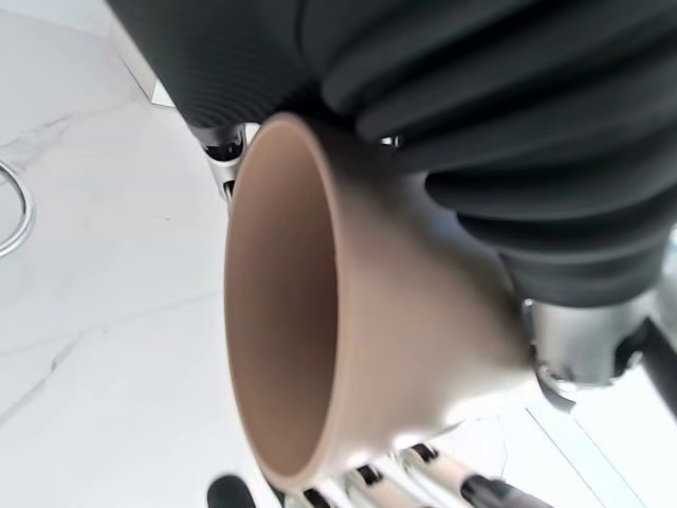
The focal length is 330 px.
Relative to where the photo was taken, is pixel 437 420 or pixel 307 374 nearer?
pixel 437 420

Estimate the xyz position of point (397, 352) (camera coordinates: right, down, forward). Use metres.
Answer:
(0.011, 0.016, 0.068)

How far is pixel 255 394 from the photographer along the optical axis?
4.52 inches

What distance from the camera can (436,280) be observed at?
7.3 cm

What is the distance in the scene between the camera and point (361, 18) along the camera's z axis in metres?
0.05

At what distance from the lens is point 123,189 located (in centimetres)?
75.4

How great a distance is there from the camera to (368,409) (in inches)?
2.60

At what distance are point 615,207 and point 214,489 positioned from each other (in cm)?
17.5

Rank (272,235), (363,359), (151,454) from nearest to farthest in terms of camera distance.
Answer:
(363,359), (272,235), (151,454)

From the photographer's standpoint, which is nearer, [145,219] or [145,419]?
[145,419]

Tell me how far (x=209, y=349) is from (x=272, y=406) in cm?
62.2

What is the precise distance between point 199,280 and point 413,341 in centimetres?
75.0

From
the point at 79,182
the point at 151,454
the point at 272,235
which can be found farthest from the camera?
the point at 79,182

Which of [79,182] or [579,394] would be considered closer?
[579,394]

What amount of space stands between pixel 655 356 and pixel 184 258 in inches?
31.63

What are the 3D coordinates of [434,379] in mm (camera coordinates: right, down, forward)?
(20, 23, 72)

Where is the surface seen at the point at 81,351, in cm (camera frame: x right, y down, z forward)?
(-43.3, 12.8, 54.6)

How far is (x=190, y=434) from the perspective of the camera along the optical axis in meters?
0.57

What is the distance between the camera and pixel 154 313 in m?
0.65

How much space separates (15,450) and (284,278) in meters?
0.57

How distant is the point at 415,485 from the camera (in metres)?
0.11

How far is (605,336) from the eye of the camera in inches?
2.76

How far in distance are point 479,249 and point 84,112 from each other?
3.497 ft
